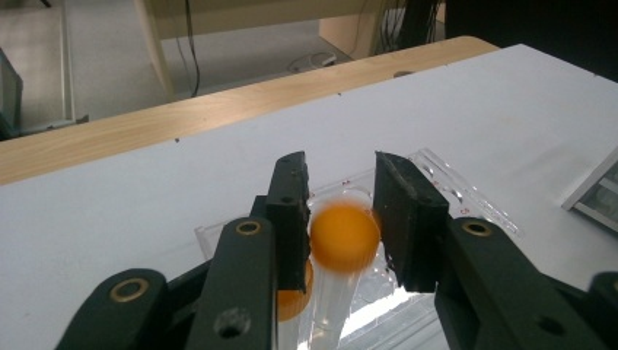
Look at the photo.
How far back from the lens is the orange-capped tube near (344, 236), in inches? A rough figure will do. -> around 3 in
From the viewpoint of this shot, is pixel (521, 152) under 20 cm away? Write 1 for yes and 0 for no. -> 0
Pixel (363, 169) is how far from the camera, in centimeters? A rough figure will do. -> around 30 cm
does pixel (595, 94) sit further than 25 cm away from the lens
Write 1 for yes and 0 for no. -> 1
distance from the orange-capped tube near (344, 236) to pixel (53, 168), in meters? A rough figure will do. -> around 0.34 m
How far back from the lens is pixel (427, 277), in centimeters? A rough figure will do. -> around 7 cm
